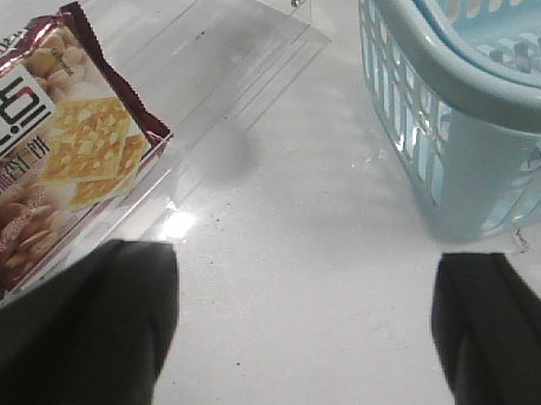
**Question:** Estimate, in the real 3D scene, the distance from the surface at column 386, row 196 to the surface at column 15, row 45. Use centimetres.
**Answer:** Around 25.0 cm.

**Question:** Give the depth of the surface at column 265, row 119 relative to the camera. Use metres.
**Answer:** 0.448 m.

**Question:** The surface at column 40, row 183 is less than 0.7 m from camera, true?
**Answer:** Yes

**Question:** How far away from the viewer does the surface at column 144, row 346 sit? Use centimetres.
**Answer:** Looks like 9.4 cm.

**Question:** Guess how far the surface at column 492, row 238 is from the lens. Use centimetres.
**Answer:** The camera is 37.8 cm from the surface at column 492, row 238.

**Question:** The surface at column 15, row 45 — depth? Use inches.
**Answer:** Depth: 13.0 in.

